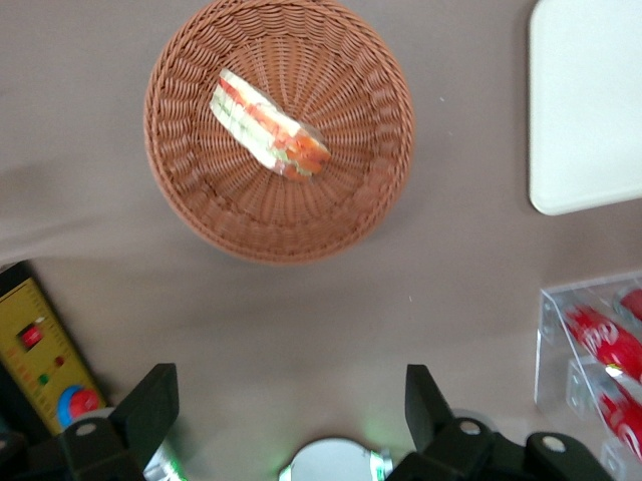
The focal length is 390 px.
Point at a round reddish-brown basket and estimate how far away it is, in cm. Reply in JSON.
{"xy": [201, 210], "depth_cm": 46.7}
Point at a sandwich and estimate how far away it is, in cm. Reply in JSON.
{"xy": [269, 128], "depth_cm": 36.6}
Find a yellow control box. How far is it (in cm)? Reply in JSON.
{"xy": [40, 351], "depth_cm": 49.8}
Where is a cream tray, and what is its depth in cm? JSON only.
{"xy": [587, 99], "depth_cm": 47.5}
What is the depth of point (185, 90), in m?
0.426
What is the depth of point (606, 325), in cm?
49.5
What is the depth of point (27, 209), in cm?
49.5
